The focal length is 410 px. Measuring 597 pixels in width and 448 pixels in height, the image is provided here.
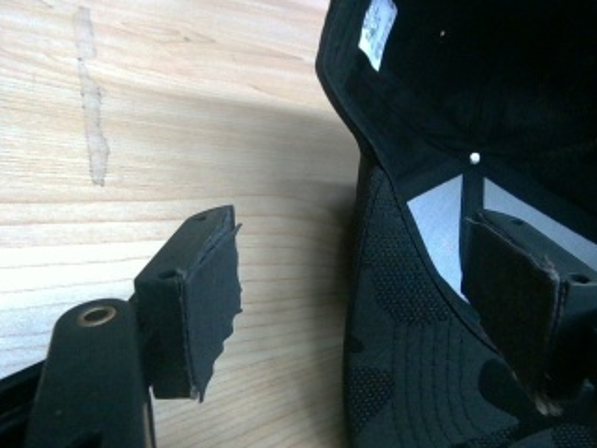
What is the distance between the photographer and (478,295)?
9.4 cm

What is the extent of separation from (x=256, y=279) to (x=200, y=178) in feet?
0.202

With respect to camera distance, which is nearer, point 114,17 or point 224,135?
point 224,135

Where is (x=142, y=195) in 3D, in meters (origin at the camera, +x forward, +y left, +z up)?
(0.186, 0.070, 0.013)

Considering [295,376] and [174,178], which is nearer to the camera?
[295,376]

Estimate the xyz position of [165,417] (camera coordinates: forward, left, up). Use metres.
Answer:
(0.135, 0.044, -0.064)

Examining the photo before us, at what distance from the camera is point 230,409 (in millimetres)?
143

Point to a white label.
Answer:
[375, 28]

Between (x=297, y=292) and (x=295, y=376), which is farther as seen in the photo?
(x=297, y=292)

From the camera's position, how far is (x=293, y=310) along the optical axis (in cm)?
17.8

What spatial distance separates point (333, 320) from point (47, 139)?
152mm

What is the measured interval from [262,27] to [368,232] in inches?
10.15

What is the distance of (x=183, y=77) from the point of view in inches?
9.92

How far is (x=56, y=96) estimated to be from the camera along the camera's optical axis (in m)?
0.204

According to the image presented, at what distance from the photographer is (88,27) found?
0.247 metres

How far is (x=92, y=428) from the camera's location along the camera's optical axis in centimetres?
5.0

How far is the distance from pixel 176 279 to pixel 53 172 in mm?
136

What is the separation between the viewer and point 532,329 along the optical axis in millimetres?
75
